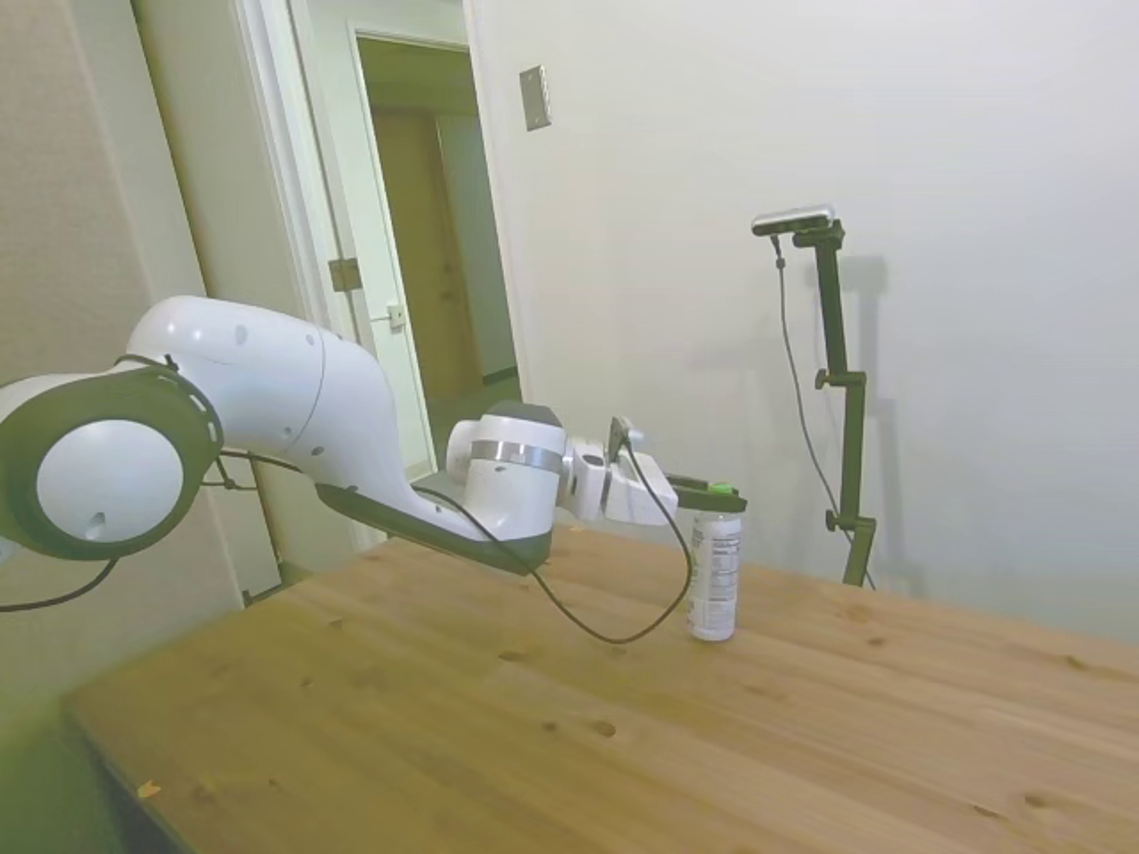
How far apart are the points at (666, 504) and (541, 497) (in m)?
0.137
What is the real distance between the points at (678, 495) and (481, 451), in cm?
24.3
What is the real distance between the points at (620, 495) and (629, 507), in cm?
1.6
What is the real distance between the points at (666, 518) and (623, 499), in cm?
5.0
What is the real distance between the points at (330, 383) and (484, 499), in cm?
21.0
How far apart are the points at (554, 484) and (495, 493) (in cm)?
6.3
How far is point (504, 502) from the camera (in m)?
0.686
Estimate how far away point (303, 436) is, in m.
0.543
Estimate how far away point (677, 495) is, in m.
0.806
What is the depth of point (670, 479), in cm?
85.1
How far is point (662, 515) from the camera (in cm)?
74.1
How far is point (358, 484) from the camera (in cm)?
57.9
